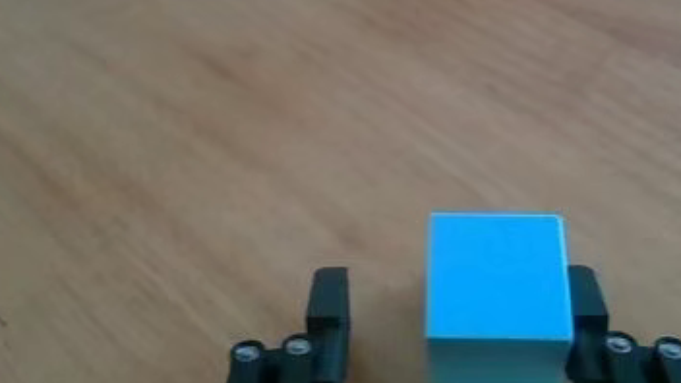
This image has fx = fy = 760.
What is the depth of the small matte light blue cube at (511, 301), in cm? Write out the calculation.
True size ≈ 3.0 cm
Endpoints: (426, 301), (571, 301)
Apparent size = 571 - 426 = 145 px
Distance from the camera = focal length × true size / apparent size = 760 × 3.0 / 145 = 15.7 cm
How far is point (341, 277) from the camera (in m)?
0.17
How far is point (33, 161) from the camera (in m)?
0.23
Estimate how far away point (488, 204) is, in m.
0.21
